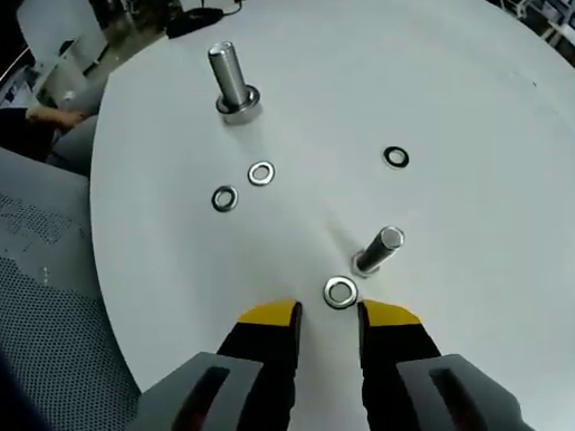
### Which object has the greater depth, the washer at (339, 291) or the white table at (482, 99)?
Farther: the white table

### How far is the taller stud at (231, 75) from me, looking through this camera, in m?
The depth is 0.142 m.

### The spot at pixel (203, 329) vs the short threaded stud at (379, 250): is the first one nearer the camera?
Nope.

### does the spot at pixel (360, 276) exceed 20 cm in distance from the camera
Nope.

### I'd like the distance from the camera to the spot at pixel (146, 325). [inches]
I'd say 5.2 in.

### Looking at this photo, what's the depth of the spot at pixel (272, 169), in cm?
Estimated at 16.1 cm.

